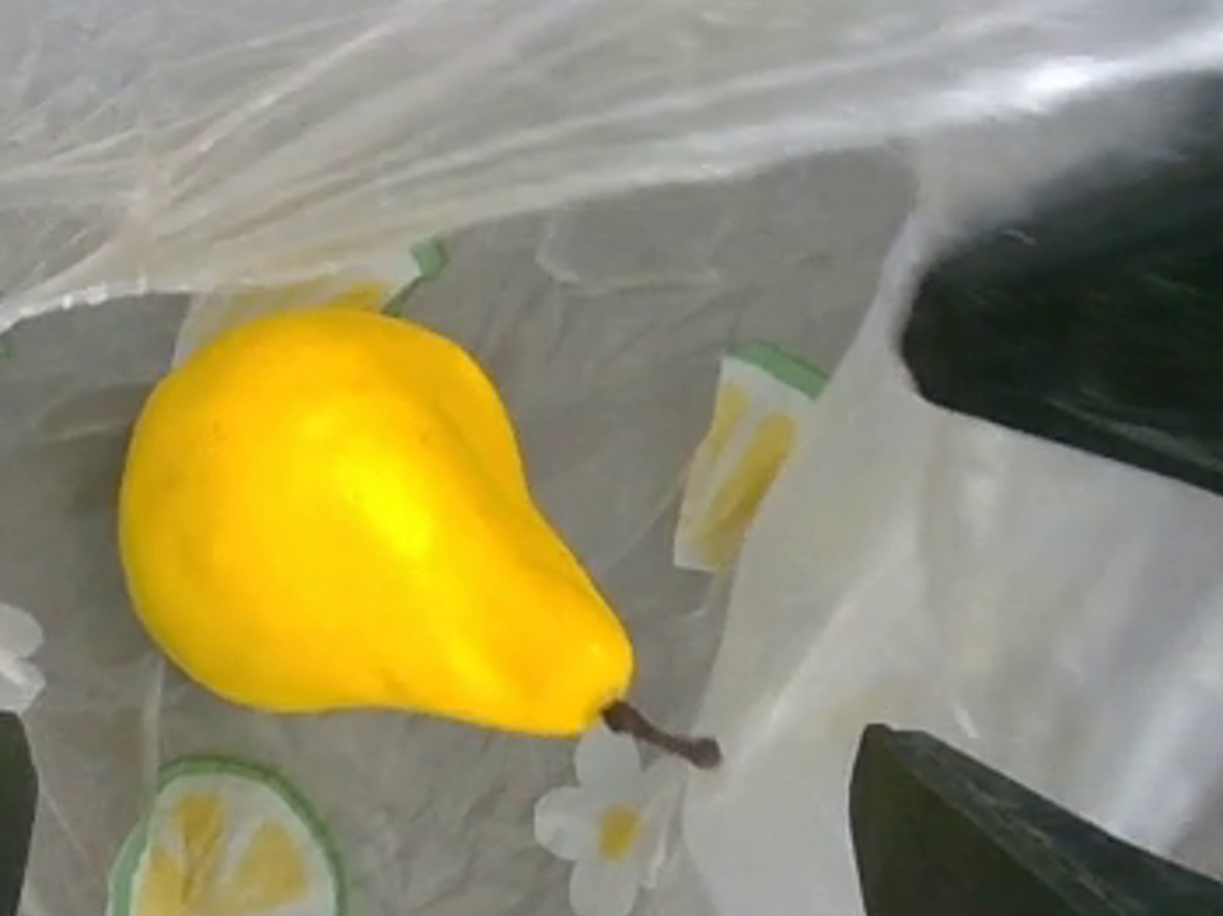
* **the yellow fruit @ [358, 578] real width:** 7 cm
